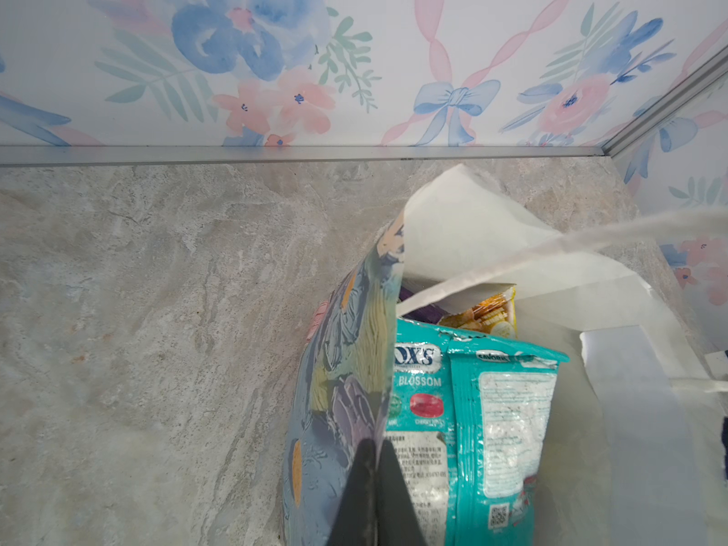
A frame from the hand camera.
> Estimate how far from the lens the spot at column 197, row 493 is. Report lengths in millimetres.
Looks like 276 mm.
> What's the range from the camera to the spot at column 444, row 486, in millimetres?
Estimated at 147 mm.
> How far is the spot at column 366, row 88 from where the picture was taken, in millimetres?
Roughly 411 mm from the viewpoint.
